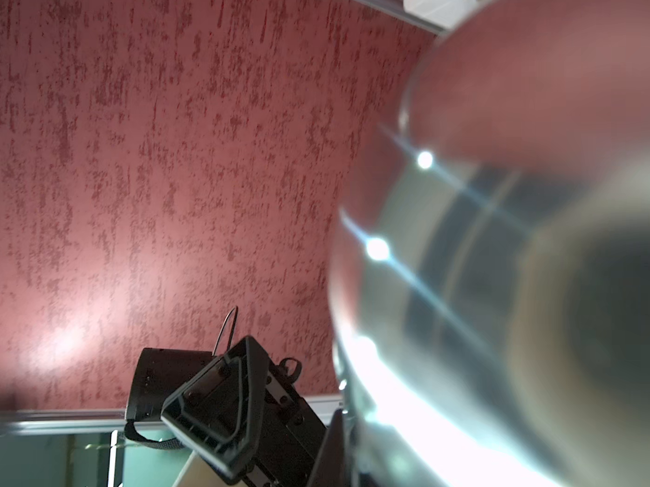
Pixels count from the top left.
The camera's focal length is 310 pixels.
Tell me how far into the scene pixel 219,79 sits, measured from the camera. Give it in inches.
About 27.7 in

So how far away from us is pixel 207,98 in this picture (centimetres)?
About 70.6 cm

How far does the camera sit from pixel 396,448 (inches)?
About 5.4 in

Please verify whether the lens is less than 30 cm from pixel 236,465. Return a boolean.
True

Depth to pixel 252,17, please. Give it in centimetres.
About 68.9 cm

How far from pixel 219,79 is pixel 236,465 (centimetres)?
About 72.1 cm

